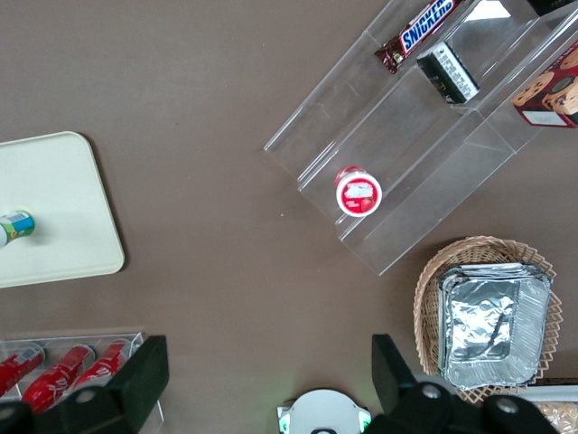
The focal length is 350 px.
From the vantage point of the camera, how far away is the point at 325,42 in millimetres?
535

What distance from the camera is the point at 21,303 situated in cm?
69.8

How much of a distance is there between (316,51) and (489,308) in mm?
508

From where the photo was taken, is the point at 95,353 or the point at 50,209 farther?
the point at 95,353

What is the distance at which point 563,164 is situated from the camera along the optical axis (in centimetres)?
56.1

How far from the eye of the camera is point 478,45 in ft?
1.683

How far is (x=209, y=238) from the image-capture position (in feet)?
2.084

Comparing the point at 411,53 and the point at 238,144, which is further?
the point at 238,144

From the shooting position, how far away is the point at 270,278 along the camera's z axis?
0.650 m

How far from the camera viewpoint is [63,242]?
25.76 inches

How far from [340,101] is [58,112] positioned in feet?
1.574

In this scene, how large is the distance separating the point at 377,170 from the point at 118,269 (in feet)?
1.680

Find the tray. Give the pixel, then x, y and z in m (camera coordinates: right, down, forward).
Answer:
(63,208), at (-0.423, -0.017, 0.635)

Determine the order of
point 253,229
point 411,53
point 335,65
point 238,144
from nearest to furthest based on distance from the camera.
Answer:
point 411,53 → point 335,65 → point 238,144 → point 253,229

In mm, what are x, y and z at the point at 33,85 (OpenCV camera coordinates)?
(-437, -222, 580)

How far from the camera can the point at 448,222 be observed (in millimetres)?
600

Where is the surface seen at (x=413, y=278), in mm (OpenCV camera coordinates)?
(218, 110, 632)

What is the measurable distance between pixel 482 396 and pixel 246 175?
0.575m
